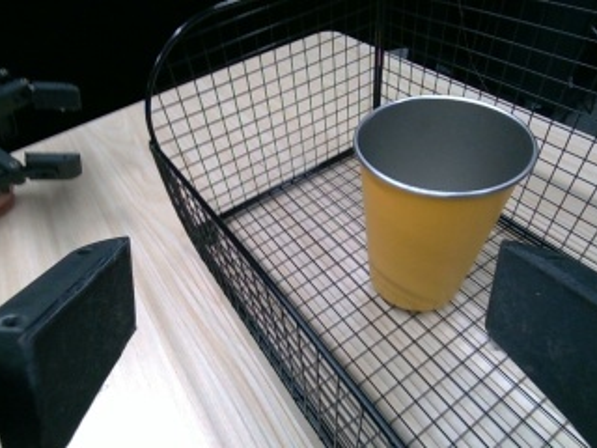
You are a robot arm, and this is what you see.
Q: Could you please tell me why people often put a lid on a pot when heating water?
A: To trap heat and boil faster
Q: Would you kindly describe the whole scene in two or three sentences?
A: A yellow cup with a grey interior and a silvery rim stands upright inside a black wire basket. The basket rests on a pale wooden surface, and the background is dark. Dark gripper fingers are visible at the left and right edges of the view.
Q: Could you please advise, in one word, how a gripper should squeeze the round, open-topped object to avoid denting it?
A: Gently
Q: Are the camera and the cup at (435,215) more than 10 centimetres apart? (Y/N)
A: Y
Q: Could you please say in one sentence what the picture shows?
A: The picture shows a yellow cup standing in a black wire mesh basket on a light wooden surface, with dark gripper fingers at the edges.
Q: In this picture, how far from the camera is pixel (103,198), in cm?
A: 38.9
